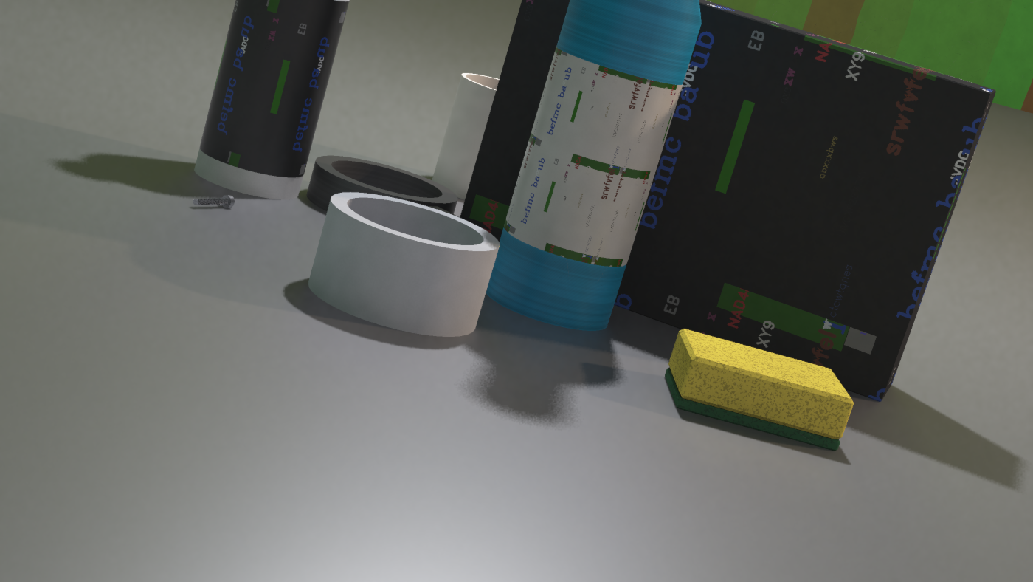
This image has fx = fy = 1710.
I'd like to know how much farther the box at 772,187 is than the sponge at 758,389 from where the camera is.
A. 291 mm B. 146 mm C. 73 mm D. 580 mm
B
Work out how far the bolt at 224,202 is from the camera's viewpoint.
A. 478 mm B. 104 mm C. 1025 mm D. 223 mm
C
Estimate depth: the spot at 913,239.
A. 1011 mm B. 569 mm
A
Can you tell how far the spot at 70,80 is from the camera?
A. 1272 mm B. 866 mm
A
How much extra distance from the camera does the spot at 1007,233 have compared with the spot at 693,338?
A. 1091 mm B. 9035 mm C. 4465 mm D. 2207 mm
A
